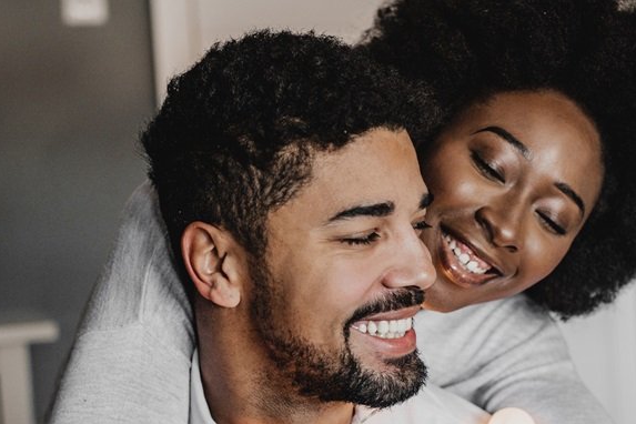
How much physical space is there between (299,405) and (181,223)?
262mm

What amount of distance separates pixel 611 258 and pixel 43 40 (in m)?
1.64

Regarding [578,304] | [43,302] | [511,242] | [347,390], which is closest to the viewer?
[347,390]

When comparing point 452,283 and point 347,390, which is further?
point 452,283

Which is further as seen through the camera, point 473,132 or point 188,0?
point 188,0

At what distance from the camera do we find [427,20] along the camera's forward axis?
1664 millimetres

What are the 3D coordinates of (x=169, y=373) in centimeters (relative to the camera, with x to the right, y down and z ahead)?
(-18, 19, 128)

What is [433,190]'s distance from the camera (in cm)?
150

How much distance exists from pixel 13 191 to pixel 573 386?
174cm

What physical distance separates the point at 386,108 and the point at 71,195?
174 centimetres

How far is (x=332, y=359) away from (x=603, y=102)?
27.7 inches

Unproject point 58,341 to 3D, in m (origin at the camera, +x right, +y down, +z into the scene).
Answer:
(-0.68, 0.34, 2.82)

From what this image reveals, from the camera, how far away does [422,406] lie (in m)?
1.38

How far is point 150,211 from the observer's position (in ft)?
4.63

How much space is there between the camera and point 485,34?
1605 millimetres

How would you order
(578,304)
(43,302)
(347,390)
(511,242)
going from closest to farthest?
(347,390), (511,242), (578,304), (43,302)

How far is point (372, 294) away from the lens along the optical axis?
1.18m

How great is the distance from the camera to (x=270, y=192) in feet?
3.96

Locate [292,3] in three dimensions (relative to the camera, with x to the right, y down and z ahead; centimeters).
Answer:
(-7, -56, 293)

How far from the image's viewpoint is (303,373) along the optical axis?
1231 millimetres

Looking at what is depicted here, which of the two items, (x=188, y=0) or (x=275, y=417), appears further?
(x=188, y=0)

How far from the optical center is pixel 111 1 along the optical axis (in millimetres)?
2825

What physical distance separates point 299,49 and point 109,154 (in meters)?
1.70
